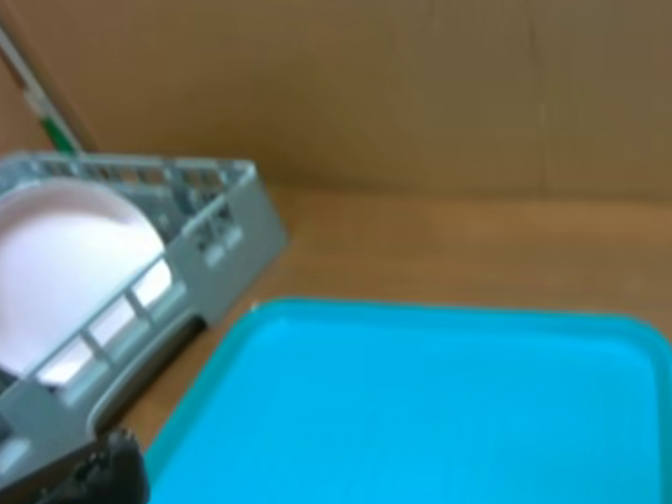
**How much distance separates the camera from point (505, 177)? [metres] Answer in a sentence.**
The depth at point (505, 177) is 0.682 meters.

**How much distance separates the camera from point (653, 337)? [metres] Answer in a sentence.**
The depth at point (653, 337) is 0.443 meters.

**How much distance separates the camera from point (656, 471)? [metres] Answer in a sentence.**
The depth at point (656, 471) is 0.374 meters.

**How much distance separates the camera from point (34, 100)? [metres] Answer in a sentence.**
The depth at point (34, 100) is 1.056 meters.

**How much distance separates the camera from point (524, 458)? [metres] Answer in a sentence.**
The depth at point (524, 458) is 0.413 meters.

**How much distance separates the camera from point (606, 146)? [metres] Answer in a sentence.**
The depth at point (606, 146) is 0.596 meters.

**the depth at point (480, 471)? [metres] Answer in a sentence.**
Point (480, 471) is at a depth of 0.417 meters.

